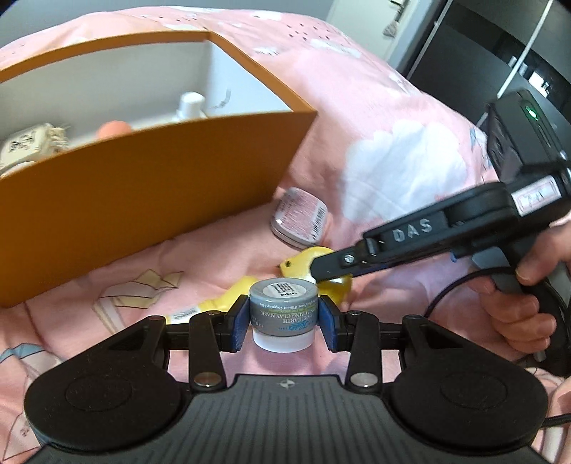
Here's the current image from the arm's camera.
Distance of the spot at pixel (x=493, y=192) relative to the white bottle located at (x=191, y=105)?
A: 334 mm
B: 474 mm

A

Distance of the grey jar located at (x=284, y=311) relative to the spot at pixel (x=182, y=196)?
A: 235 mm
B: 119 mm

B

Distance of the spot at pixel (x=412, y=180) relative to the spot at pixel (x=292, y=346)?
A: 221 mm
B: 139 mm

A

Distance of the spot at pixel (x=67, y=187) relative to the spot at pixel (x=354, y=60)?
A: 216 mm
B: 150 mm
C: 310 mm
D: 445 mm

D

